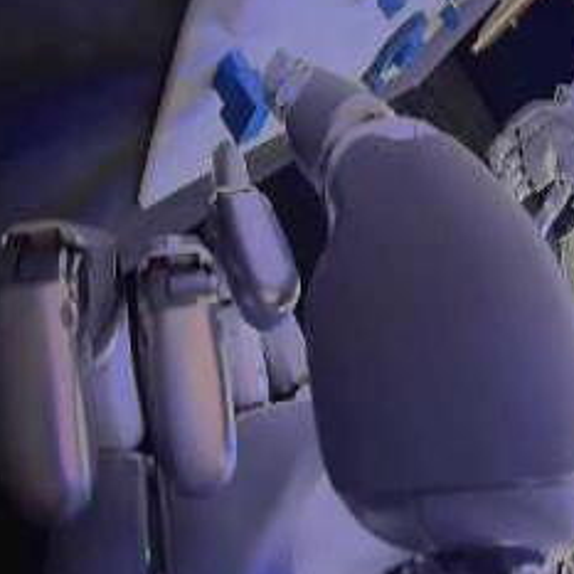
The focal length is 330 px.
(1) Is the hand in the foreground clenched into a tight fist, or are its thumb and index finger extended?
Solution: The thumb and index finger are extended rather than clenched into a fist.
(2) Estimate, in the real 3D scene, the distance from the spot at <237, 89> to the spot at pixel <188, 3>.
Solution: 0.033 m
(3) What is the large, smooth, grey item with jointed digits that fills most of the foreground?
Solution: A robotic hand
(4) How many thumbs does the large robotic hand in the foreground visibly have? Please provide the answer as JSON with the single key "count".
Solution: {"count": 1}
